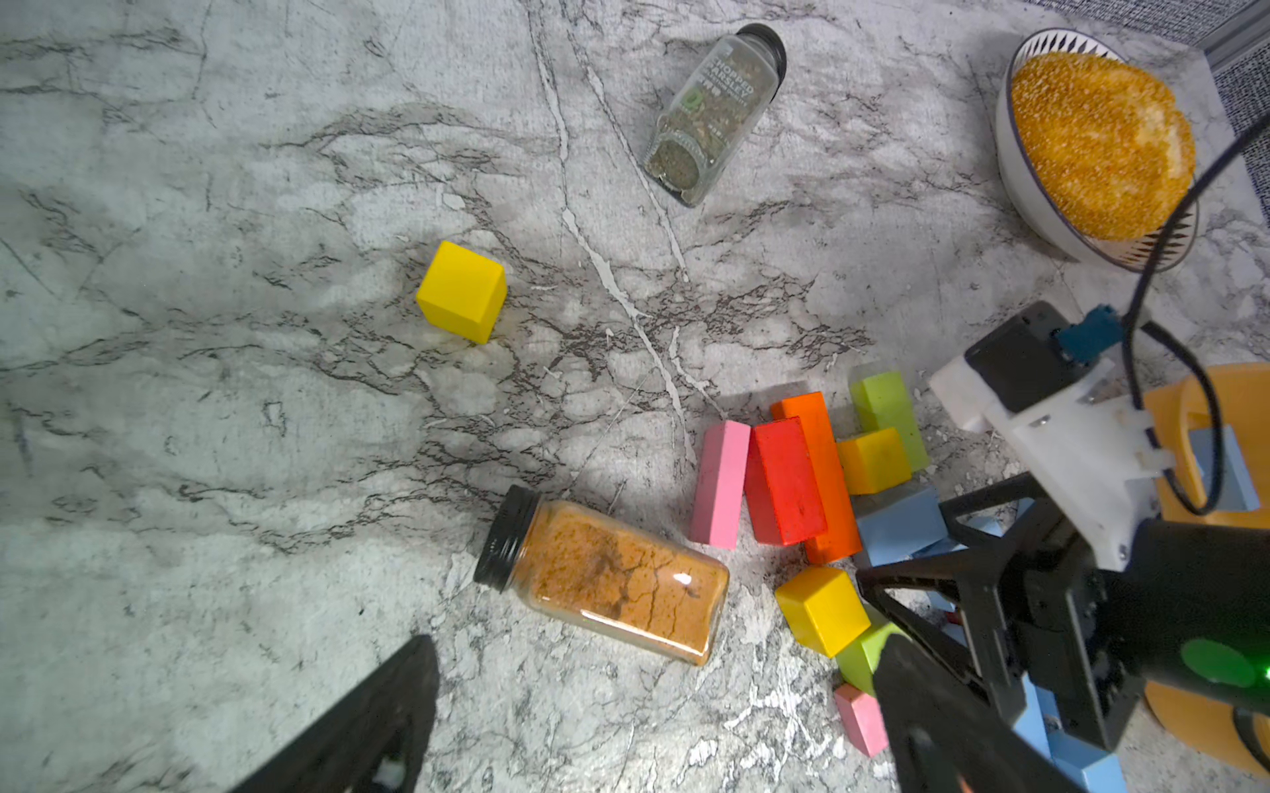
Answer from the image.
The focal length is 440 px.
Question: To tow the yellow cube near (461, 291) farther from the parsley jar near (716, 113), which way should the robot drag it, left or right?
Answer: Left.

Question: If a divider is placed between the yellow cube near (461, 291) and the parsley jar near (716, 113), on which side of it in the image does the yellow cube near (461, 291) end up, right or left?
Answer: Left.

